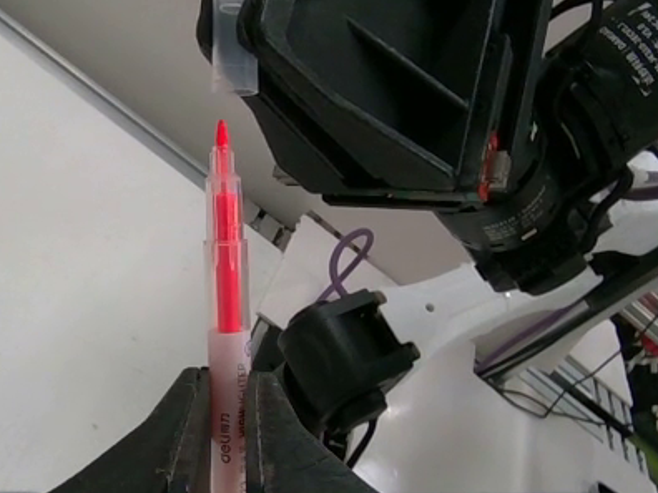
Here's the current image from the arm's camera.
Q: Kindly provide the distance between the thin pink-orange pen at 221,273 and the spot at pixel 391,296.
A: 13.2 inches
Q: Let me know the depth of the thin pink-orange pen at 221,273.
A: 5.9 inches
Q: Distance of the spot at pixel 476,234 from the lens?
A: 11.5 inches
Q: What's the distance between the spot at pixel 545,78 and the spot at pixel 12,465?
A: 14.2 inches
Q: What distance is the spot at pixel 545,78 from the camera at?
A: 10.5 inches
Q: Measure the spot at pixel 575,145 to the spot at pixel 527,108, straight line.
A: 3.0 inches
